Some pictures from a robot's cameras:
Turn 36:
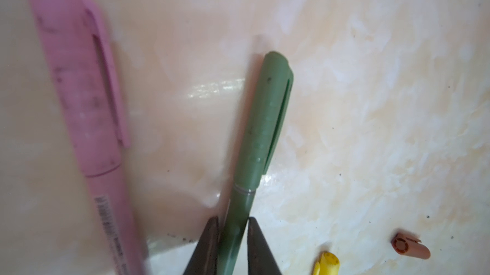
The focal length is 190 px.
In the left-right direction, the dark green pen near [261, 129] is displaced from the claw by 14 millimetres to the right.
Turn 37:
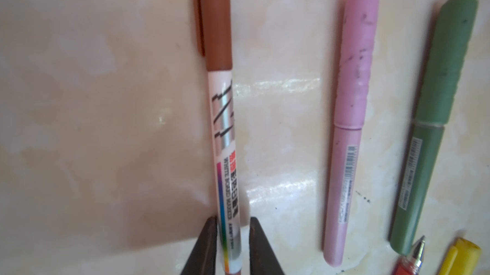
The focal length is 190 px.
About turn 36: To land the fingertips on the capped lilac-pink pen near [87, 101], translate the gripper 46 millimetres to the left, 66 millimetres up and 5 millimetres back.
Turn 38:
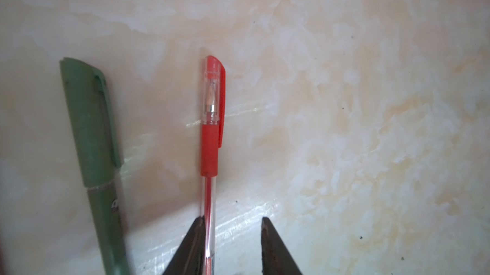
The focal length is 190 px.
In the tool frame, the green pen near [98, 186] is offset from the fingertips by 65 millimetres to the left, 19 millimetres up and 7 millimetres forward.
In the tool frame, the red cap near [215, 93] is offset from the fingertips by 9 millimetres to the left, 51 millimetres up and 45 millimetres forward.
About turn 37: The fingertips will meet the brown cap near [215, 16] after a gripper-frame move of 5 millimetres to the left, 89 millimetres up and 18 millimetres forward.
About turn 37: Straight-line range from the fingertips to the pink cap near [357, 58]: 95 millimetres.
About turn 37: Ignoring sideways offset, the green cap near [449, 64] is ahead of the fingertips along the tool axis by 32 millimetres.
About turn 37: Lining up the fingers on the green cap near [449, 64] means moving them 109 millimetres to the right and 69 millimetres up.
